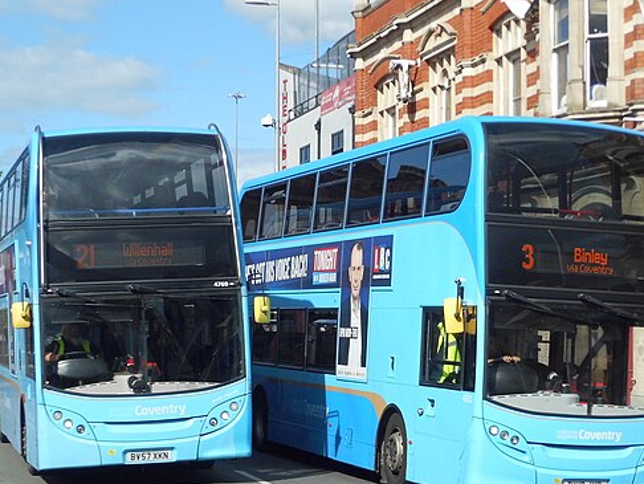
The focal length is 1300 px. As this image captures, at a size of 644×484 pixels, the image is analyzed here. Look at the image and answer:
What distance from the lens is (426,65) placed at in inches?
1347

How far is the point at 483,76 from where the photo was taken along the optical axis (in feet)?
100

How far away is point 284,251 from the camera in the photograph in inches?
775

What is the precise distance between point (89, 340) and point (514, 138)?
5328mm

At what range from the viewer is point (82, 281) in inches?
596

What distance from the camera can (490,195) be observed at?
43.9 feet

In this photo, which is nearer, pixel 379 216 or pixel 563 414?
pixel 563 414

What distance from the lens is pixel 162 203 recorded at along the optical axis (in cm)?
1559

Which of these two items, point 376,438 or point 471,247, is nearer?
point 471,247

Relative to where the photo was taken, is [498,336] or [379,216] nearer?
[498,336]

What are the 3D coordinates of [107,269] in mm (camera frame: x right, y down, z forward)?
(-2486, 324, 15216)

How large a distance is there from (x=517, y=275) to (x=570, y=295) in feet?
2.00

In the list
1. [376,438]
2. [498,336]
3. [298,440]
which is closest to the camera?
[498,336]

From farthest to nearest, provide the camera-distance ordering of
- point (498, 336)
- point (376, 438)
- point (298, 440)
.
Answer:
point (298, 440), point (376, 438), point (498, 336)

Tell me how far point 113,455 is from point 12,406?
3976mm

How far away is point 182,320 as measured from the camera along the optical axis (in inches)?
603

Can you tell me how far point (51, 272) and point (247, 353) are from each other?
2447 mm

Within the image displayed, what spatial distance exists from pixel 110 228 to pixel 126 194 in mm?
538

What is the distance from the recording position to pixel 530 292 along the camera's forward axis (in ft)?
43.7

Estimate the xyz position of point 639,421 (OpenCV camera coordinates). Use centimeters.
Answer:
(332, 187, 1354)

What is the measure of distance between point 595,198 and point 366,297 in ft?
11.9

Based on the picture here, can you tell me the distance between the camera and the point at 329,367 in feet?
58.1

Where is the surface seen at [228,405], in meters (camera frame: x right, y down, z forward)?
(-1.09, 1.91, 15.26)
